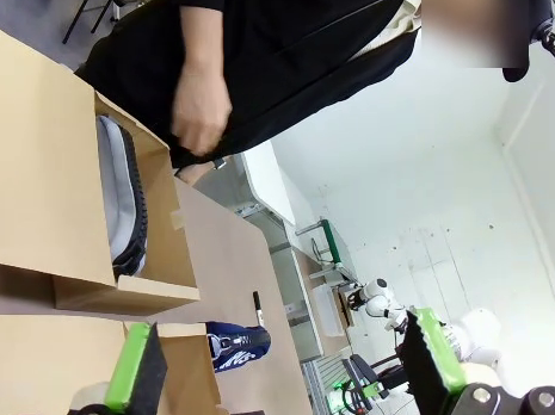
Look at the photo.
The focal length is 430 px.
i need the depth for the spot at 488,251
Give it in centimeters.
335.7 cm
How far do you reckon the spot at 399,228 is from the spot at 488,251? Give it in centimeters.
81.4 cm
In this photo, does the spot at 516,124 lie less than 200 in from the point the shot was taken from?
Yes
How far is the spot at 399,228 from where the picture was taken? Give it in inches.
145.3 in
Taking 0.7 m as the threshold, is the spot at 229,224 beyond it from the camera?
Yes
